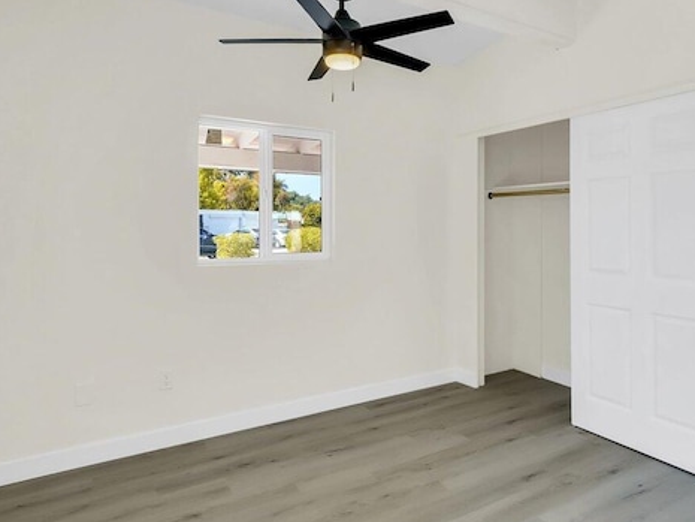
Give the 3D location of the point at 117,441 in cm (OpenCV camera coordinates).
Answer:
(-135, 106, 336)

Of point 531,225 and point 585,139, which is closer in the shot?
point 585,139

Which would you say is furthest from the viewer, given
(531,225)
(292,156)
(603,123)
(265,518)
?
(531,225)

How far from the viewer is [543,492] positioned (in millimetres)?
2752

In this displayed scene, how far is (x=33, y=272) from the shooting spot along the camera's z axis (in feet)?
10.1

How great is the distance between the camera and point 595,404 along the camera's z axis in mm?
3409

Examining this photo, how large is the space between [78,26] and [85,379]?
6.67 feet

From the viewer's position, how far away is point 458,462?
3141 millimetres

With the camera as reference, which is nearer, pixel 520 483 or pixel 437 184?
pixel 520 483

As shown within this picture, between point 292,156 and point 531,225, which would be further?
point 531,225

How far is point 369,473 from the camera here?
3.07 metres

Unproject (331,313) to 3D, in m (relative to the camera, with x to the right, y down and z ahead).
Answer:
(-0.11, 0.39, 4.06)

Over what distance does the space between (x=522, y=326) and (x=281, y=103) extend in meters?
2.95

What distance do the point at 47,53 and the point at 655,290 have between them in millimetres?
3724

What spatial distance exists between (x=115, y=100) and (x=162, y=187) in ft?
1.86

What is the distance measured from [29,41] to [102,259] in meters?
1.26

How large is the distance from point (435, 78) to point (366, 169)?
106cm

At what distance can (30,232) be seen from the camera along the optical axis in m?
3.06

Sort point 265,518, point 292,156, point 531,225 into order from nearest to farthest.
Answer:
point 265,518 < point 292,156 < point 531,225

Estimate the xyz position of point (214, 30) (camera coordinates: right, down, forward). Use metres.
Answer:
(-0.87, -1.52, 3.48)

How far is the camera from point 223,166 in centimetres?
368

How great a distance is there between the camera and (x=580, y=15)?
3199 millimetres

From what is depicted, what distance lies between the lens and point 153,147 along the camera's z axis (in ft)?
11.0
